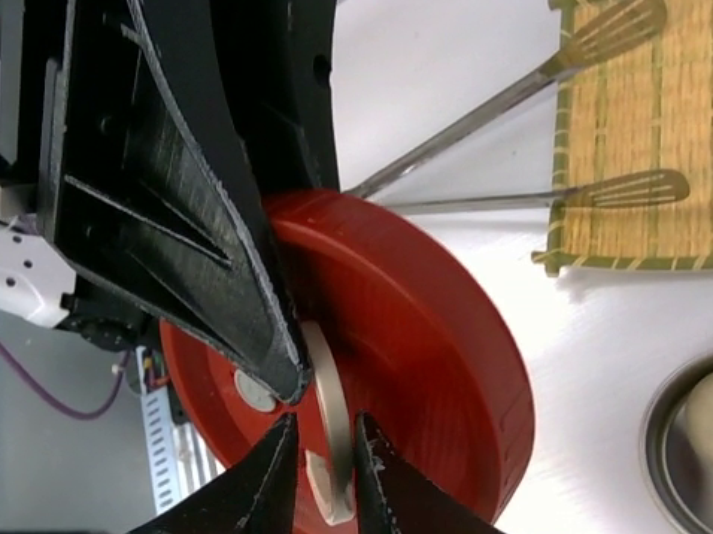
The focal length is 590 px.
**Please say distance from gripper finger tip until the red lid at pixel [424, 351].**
3.4 centimetres

